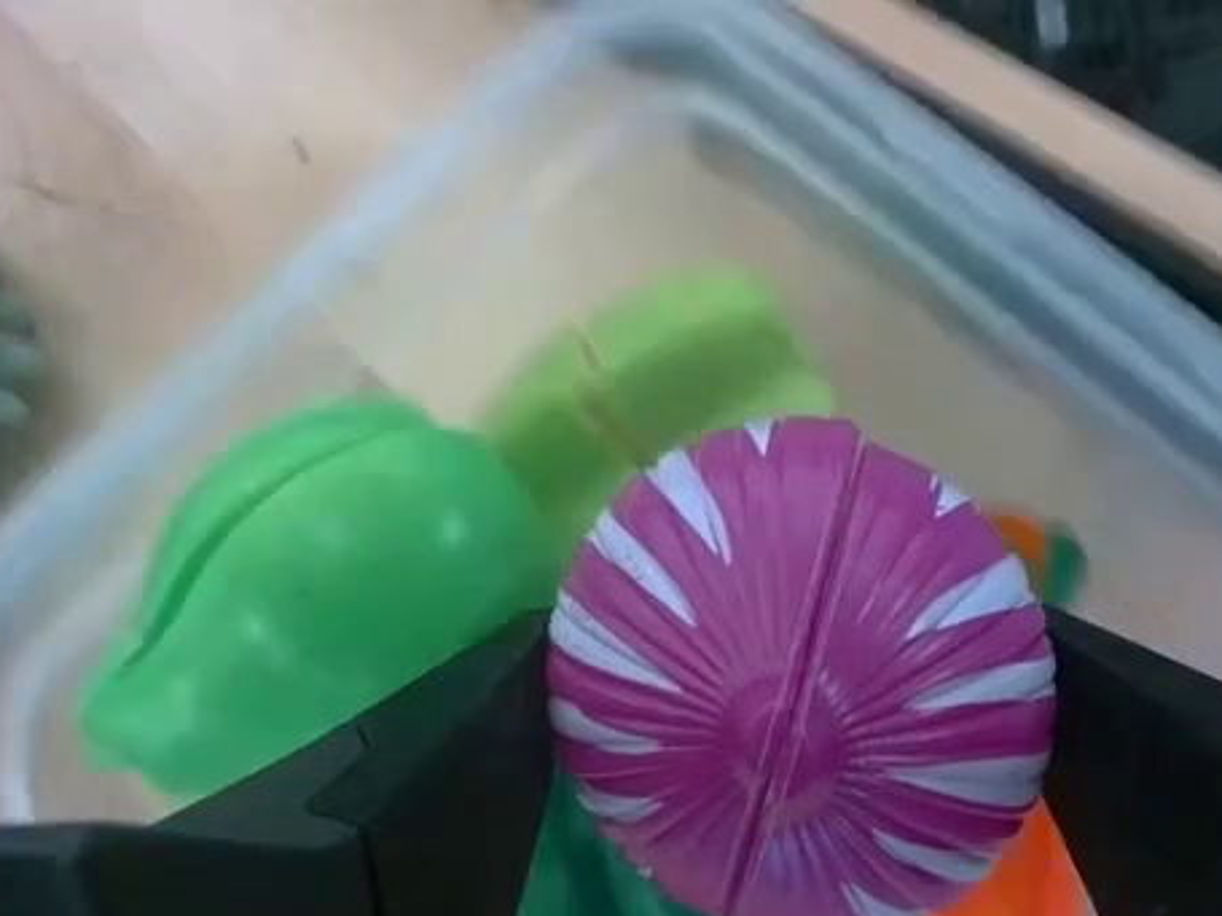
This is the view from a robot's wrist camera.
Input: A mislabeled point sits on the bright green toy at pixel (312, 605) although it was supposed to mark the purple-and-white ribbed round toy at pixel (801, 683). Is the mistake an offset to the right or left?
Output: left
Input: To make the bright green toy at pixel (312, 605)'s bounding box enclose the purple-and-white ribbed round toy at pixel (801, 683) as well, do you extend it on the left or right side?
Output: right
